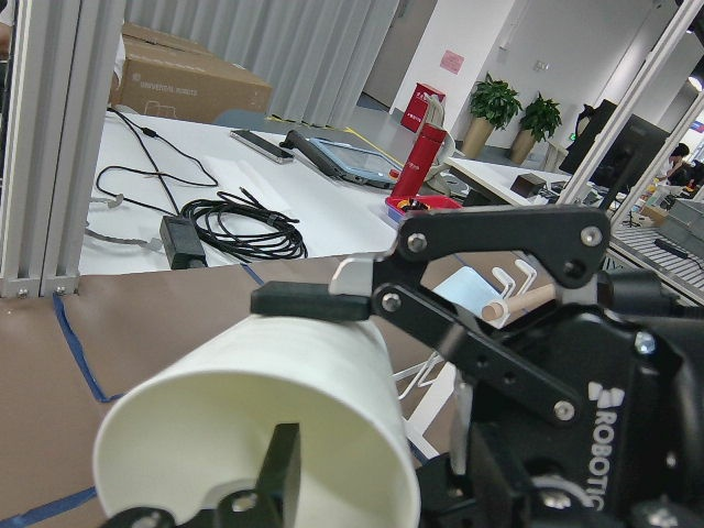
**Question:** need to line the fingers up with the white cup at (187,435), which way, left or right?
**Answer:** Left

**Question:** Along the gripper's own up/down axis, how far is the white cup at (187,435) from the gripper's pointing line?
**Answer:** Up by 0.6 cm

